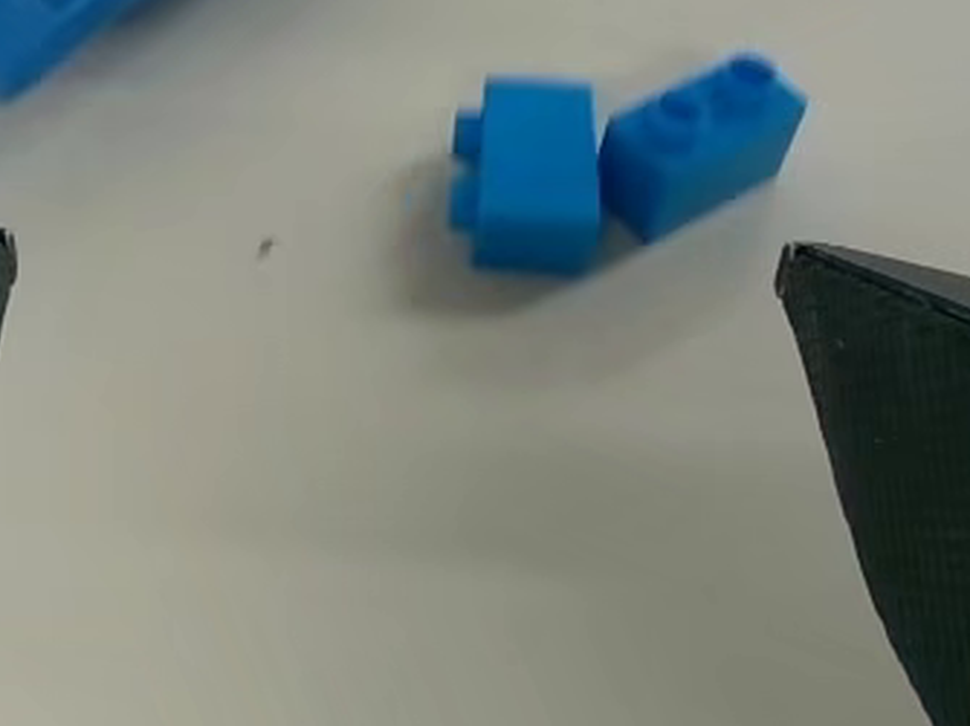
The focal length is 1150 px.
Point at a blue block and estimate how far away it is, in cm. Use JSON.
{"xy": [702, 143], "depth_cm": 18.8}
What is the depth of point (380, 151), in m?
0.215
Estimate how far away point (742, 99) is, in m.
0.190
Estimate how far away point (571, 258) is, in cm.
18.9
